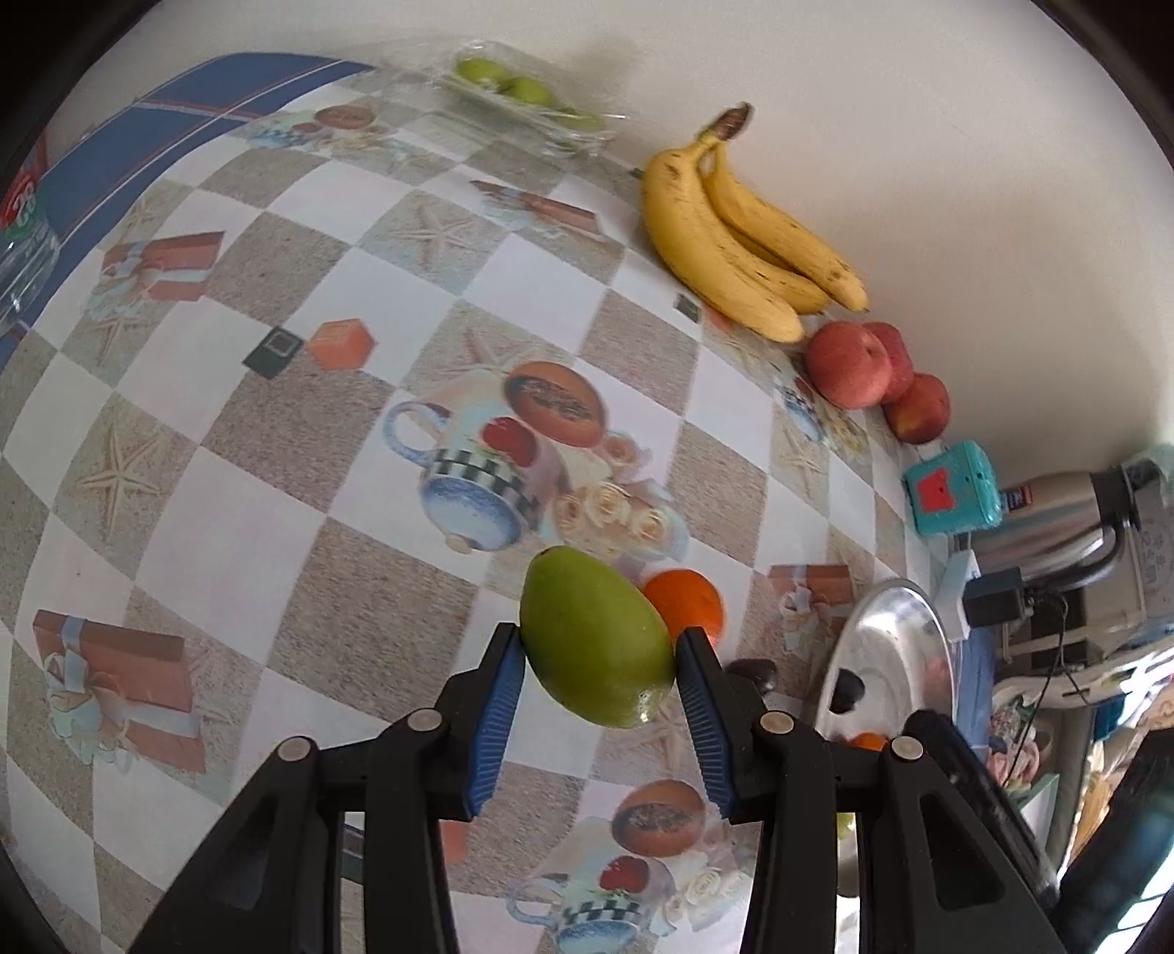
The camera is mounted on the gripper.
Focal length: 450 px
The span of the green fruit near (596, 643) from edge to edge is 46mm.
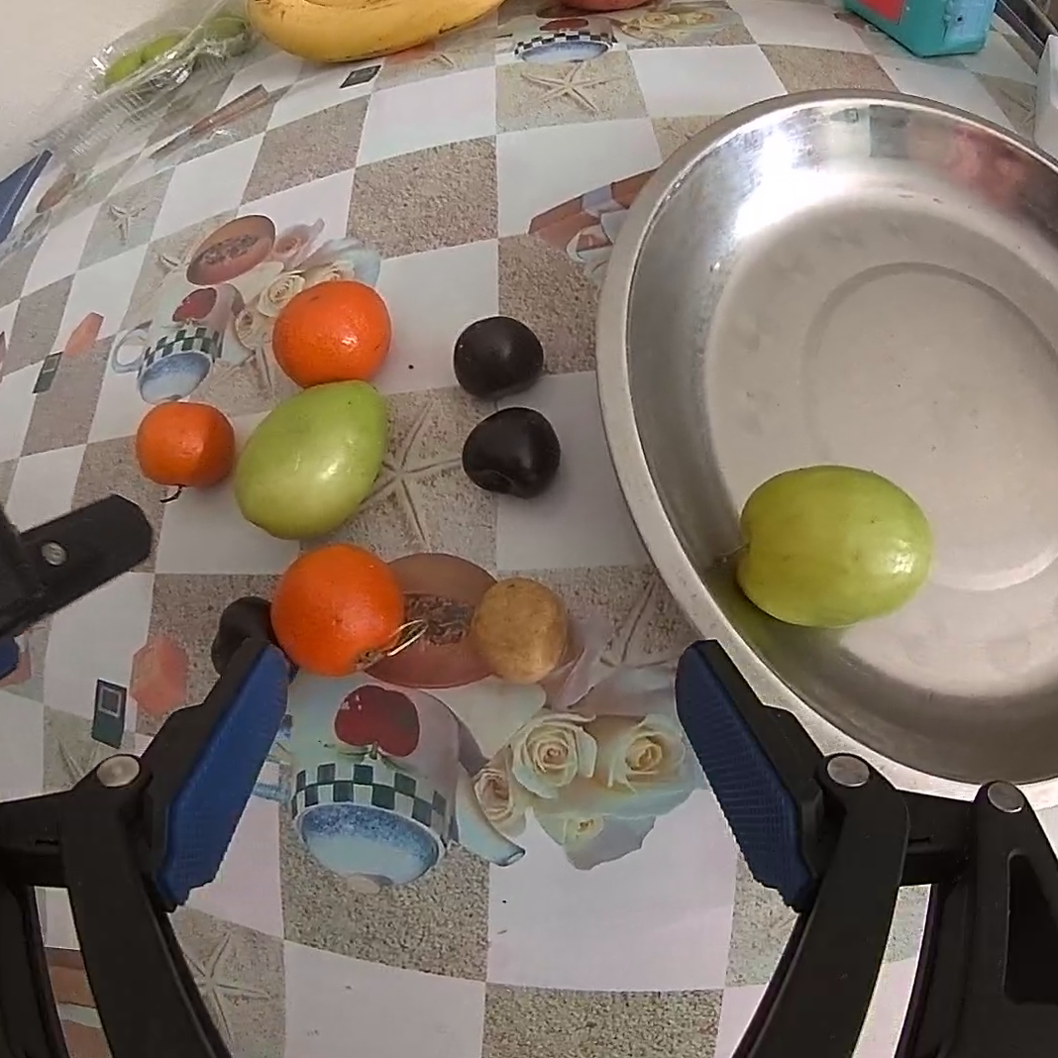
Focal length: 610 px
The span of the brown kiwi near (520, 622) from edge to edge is 24mm.
